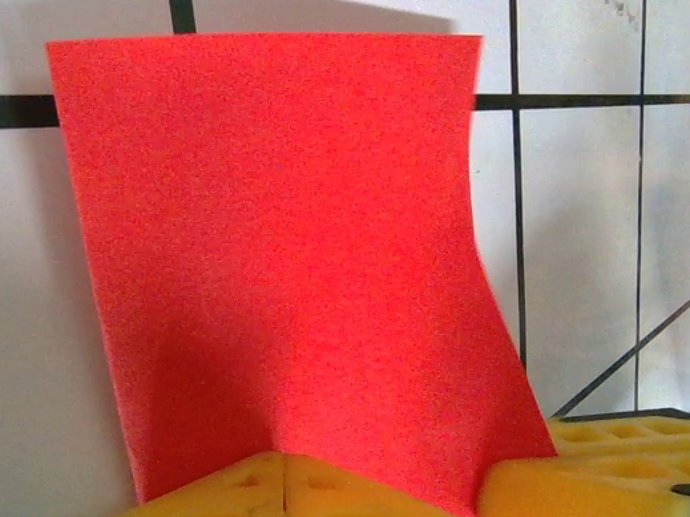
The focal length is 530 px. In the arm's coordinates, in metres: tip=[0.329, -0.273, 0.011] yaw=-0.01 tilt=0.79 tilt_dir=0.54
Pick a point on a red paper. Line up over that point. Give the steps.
Red paper: at (294, 299)
Where the gripper would land: (271, 478)
Gap right in the picture ≈ 0.002 m
Gap up in the picture ≈ 0.033 m
Picture right, in the arm's axes = (cos(yaw), sin(yaw)) = (cos(-0.01), sin(-0.01)) = (1.000, -0.010)
Picture up, in the arm's axes = (-sin(yaw), cos(yaw)) = (0.010, 1.000)
Move = gap right · picture right + gap up · picture up = 0.002 · (1.000, -0.010) + 0.033 · (0.010, 1.000) = (0.002, 0.033) m
Goal = tip + move = (0.329, -0.273) + (0.002, 0.033) = (0.331, -0.240) m
Length of the move = √(0.002² + 0.033²) = 0.033 m
Lined up before the move (within 0.02 m)? 0.033 ≥ 0.02, so no
